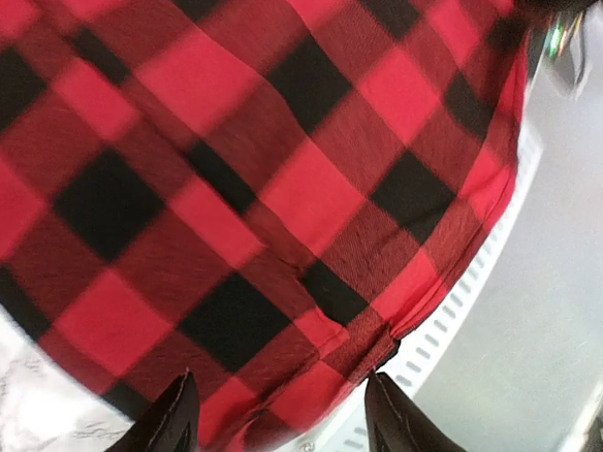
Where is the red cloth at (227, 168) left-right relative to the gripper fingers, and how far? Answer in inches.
left 1
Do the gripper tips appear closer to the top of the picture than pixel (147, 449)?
yes
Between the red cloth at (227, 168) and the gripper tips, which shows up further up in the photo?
the red cloth at (227, 168)
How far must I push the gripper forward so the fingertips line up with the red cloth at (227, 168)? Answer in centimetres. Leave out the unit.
8
